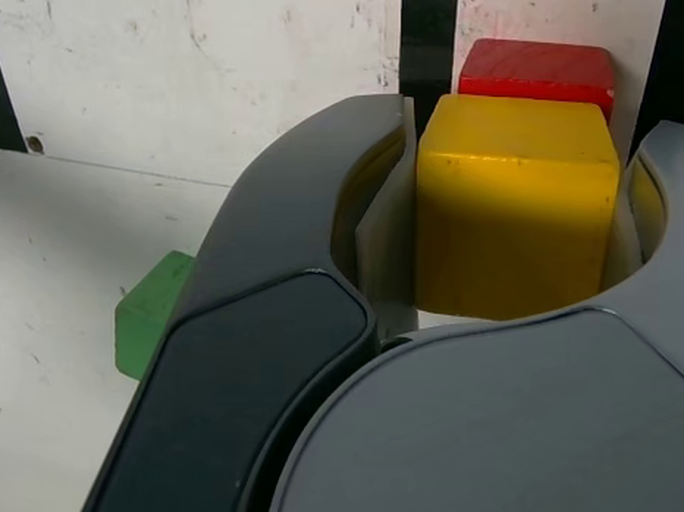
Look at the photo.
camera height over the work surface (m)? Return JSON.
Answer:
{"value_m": 0.184}
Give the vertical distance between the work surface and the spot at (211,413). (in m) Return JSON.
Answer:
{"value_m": 0.148}
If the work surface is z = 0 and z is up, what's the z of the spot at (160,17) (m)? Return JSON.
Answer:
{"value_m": 0.000}
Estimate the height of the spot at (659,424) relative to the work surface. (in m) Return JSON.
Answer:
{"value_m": 0.143}
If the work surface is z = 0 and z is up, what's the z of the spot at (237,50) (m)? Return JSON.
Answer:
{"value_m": 0.000}
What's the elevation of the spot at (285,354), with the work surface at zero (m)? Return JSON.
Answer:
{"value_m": 0.140}
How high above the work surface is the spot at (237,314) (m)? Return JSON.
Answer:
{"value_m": 0.135}
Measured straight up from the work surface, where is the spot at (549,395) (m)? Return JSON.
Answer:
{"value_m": 0.141}
